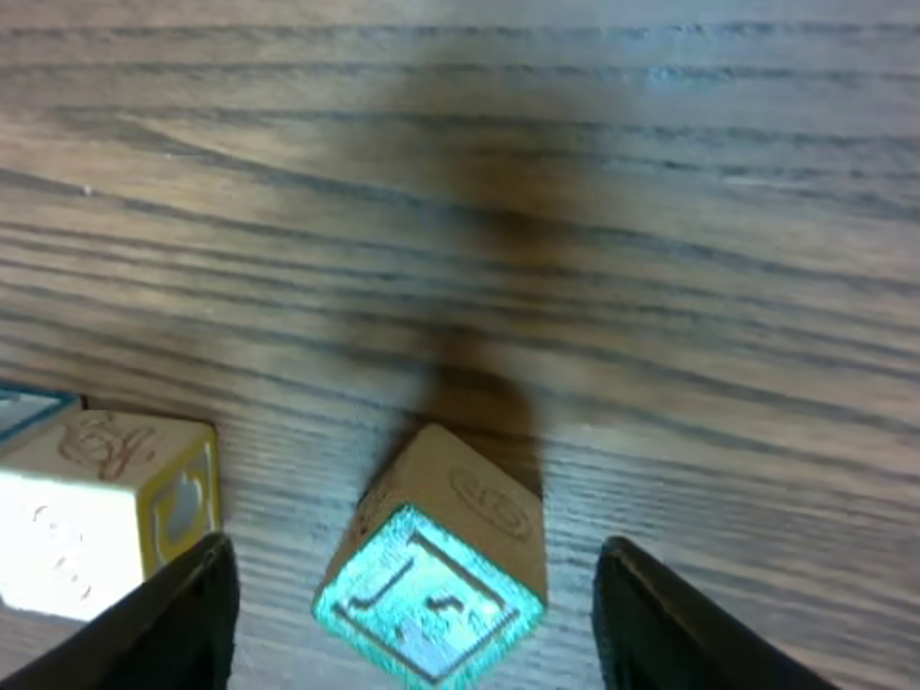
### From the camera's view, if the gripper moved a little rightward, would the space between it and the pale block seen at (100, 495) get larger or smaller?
larger

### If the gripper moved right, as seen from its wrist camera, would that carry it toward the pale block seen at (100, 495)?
no

